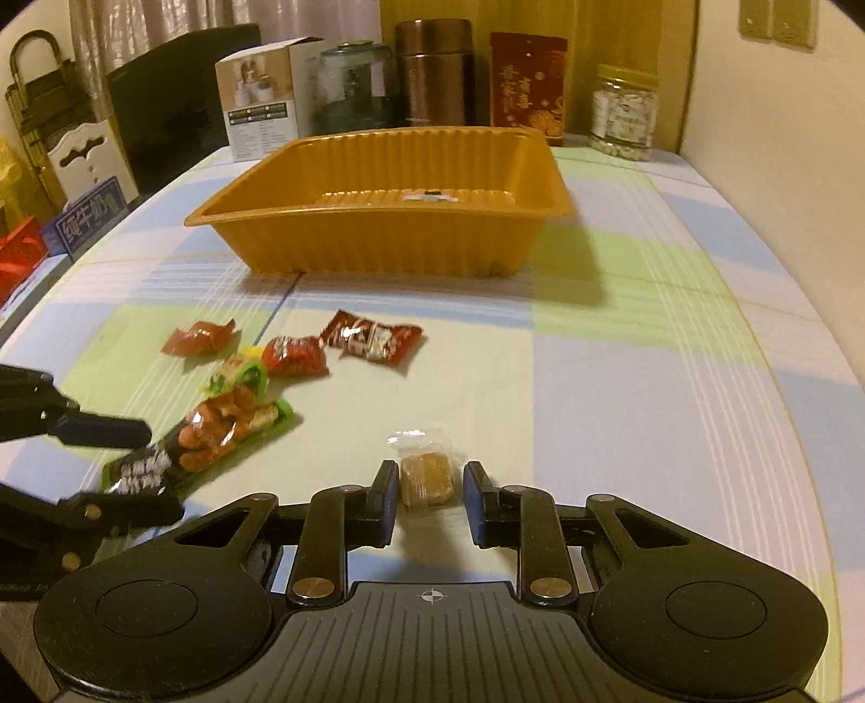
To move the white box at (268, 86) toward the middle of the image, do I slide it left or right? Right.
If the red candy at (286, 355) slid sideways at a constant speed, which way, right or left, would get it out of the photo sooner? Left.
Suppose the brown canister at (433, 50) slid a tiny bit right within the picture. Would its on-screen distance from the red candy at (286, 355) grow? Yes.
